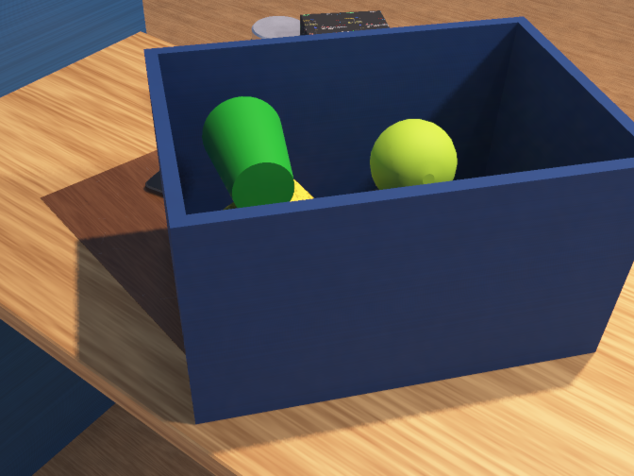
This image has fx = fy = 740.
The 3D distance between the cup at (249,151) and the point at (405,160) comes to 128 millimetres.
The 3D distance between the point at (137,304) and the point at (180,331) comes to 59 millimetres.
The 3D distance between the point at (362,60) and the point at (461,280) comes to 257 millimetres.
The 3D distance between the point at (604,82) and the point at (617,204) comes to 2313 millimetres.
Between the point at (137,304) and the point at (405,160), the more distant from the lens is the point at (137,304).
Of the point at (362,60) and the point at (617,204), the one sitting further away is the point at (362,60).
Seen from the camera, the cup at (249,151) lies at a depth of 605 millimetres.
